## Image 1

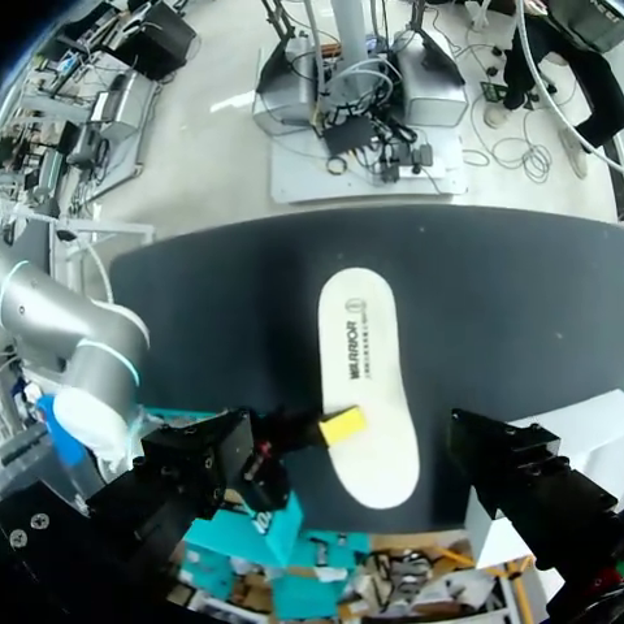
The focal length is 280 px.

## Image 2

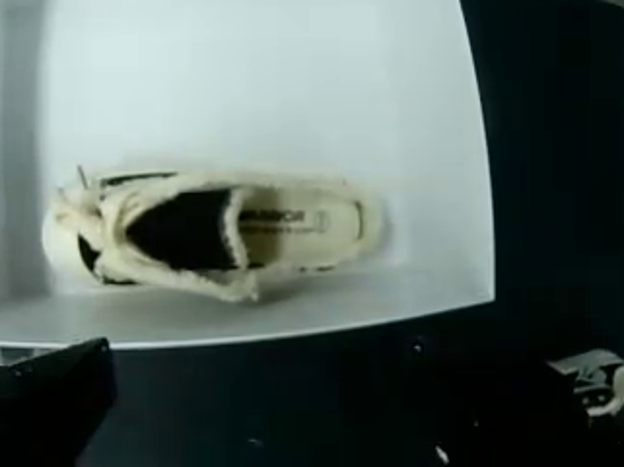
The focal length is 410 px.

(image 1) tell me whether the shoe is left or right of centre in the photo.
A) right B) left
A
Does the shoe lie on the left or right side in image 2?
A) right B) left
B
